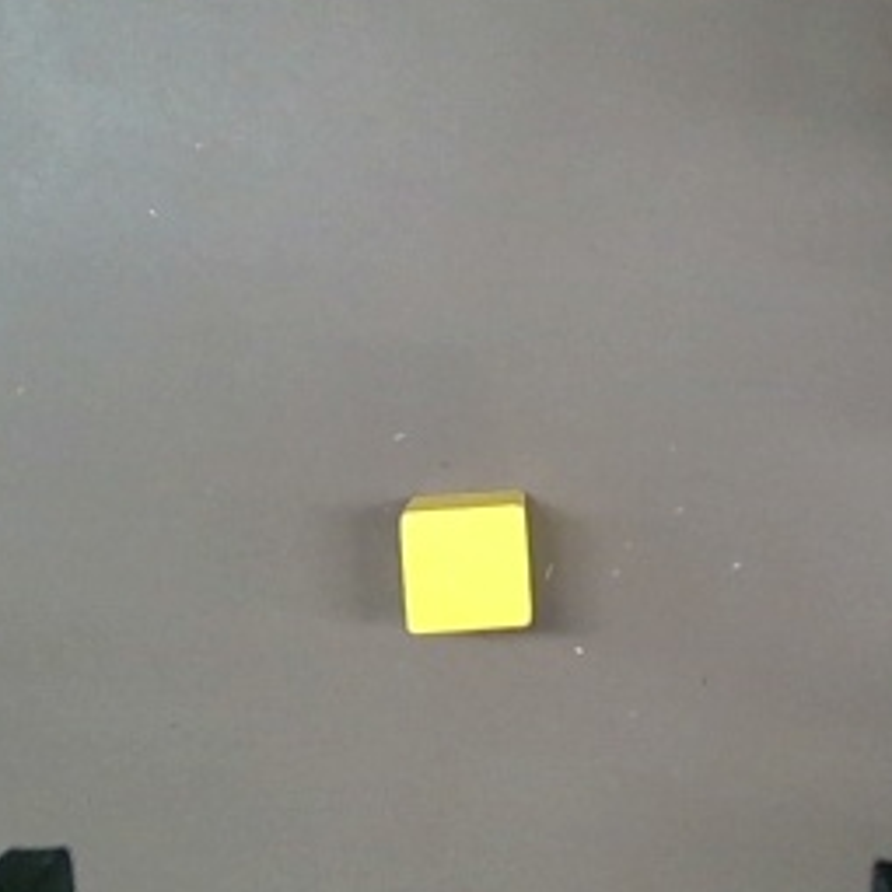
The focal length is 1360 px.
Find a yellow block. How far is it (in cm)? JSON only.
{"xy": [470, 585], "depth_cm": 53.8}
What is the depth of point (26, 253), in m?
0.57
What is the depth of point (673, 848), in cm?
59.5
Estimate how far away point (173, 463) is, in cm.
58.2
